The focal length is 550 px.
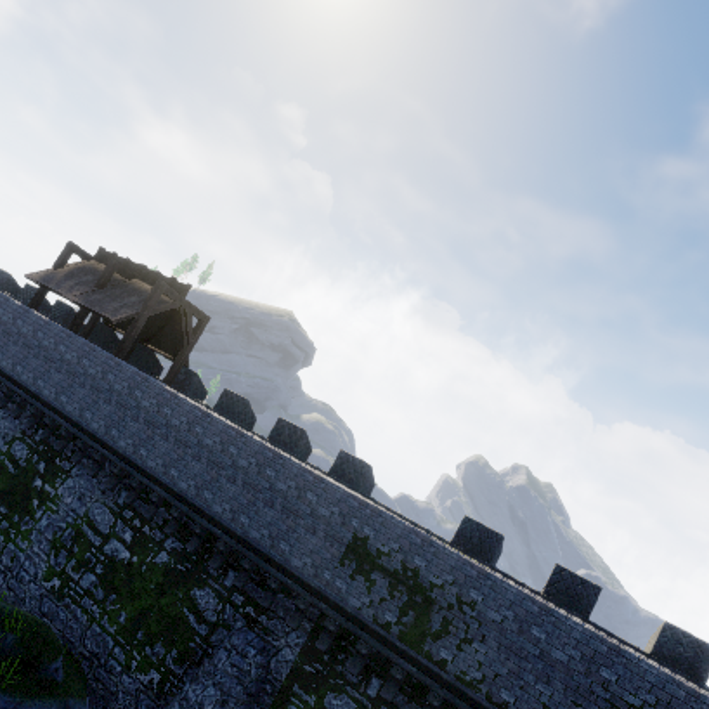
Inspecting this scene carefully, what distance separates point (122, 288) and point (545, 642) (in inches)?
778

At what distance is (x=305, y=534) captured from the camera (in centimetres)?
1427

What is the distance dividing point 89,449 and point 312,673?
10951 millimetres

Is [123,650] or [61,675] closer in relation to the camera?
[61,675]

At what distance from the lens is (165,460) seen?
16.9m

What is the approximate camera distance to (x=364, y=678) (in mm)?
12758

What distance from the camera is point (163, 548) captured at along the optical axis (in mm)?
16245

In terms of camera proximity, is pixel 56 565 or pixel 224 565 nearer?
pixel 224 565

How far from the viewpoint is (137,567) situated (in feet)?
53.5

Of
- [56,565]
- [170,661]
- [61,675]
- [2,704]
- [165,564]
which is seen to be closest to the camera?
[2,704]

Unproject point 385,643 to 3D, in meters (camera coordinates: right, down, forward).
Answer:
(0.75, 6.93, 12.53)

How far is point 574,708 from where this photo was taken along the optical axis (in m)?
10.7

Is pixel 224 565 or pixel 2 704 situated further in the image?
pixel 224 565

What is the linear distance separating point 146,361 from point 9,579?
1026cm

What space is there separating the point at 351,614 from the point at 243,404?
10.8 metres

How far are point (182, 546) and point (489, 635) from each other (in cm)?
921

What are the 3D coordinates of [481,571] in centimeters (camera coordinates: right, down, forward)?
(293, 506, 1238)

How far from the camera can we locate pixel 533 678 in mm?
11135

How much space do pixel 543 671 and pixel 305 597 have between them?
5.86 meters

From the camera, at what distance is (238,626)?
47.3 feet

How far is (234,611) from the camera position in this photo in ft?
48.1

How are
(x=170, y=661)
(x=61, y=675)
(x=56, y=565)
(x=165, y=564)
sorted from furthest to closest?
(x=56, y=565), (x=165, y=564), (x=170, y=661), (x=61, y=675)

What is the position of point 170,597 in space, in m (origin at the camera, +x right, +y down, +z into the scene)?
(-5.37, 7.16, 15.52)
